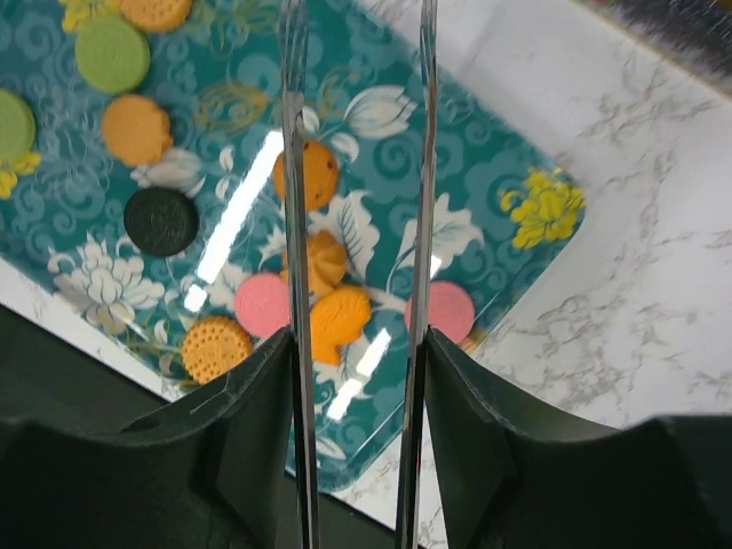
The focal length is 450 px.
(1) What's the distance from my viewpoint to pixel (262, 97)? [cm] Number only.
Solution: 27.7
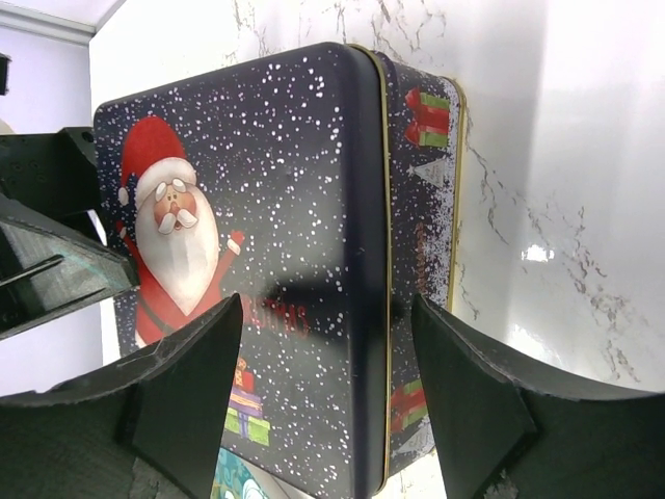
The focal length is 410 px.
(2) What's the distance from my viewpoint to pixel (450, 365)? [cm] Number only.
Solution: 10.5
